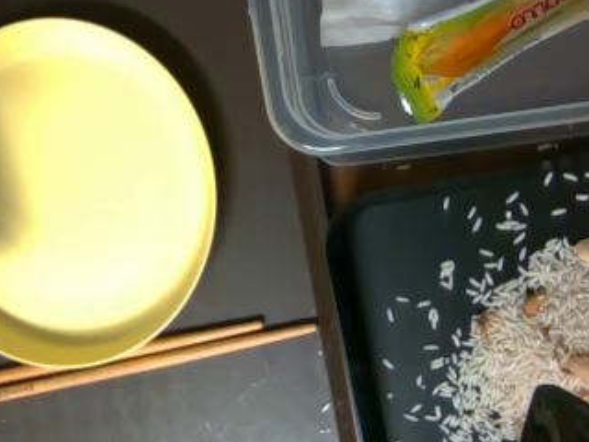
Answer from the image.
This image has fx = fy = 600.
Tell me how far into the scene point (172,437) sits, measured from the camera. Tell me briefly.
Roughly 32.3 cm.

What's the distance to point (462,52) from the camera position? Tell me briefly.
Roughly 26.8 cm.

Find the depth of point (508,155). Tell me briefly.
29.1 cm from the camera.

Estimate the real-world distance between point (400,151) and point (508,155). Tell me briefly.
Just about 5.4 cm.

Checking: how far is point (361,247) from point (481,258)? Tell me briefly.
5.6 cm

Tell me the distance between the camera and point (372,291). Tell me briefly.
Roughly 30.3 cm.

Find the distance between point (400,151) and the camera. Answer in a sentence.
Its depth is about 27.7 cm.

